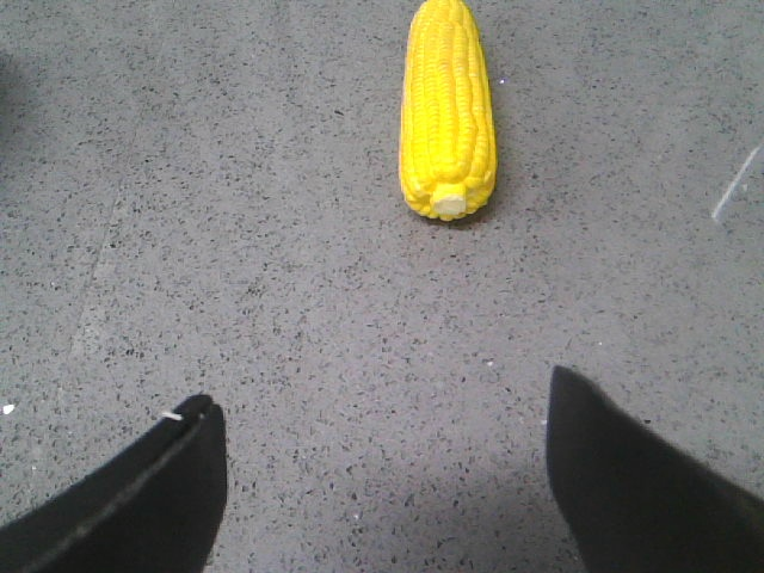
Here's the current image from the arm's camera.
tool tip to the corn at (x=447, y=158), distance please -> About 19.2 centimetres.
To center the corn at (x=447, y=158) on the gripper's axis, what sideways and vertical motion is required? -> Right: 2.9 centimetres / up: 2.3 centimetres.
